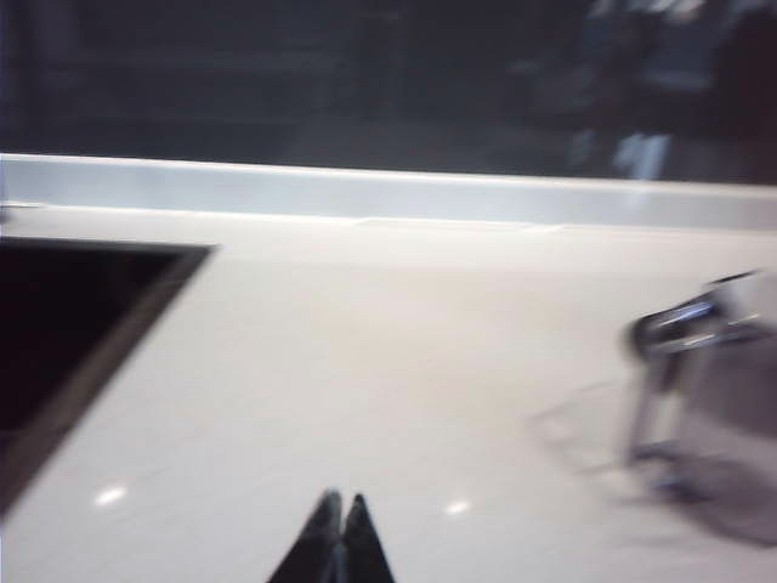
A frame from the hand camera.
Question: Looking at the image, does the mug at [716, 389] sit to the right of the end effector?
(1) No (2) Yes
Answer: (2) Yes

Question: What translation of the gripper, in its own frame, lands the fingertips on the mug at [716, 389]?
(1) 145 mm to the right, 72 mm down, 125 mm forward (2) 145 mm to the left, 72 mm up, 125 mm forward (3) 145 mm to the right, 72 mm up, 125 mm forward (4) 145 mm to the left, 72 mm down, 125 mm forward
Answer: (1) 145 mm to the right, 72 mm down, 125 mm forward

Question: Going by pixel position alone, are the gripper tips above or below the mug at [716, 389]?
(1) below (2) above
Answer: (1) below

